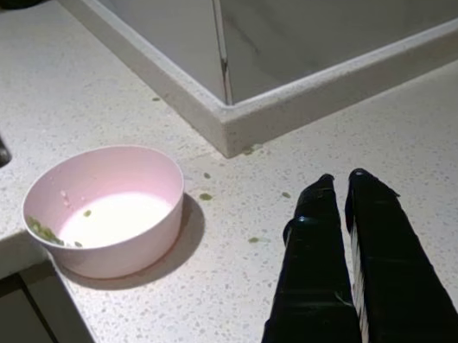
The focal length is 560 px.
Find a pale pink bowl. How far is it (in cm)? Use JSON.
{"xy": [106, 196], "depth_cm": 48.1}
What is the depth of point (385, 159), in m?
0.52
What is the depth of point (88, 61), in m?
0.67
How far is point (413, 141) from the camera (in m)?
0.54
